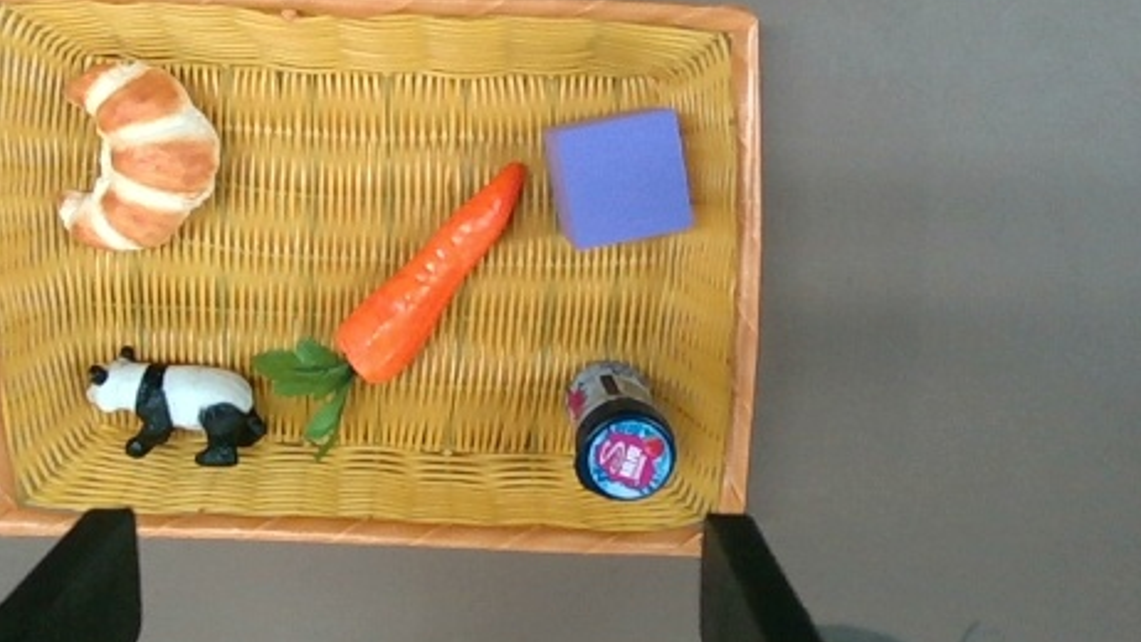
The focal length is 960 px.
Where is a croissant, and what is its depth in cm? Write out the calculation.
Location: (161, 141)
Edges: (135, 249), (147, 64)
Apparent size = √((147 − 135)² + (249 − 64)²) = 185 px
True size ≈ 9.5 cm
Depth = focal length × true size / apparent size = 960 × 9.5 / 185 = 49.3 cm
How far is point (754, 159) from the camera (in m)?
0.47
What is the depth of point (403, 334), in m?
0.50
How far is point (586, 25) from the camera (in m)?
0.47
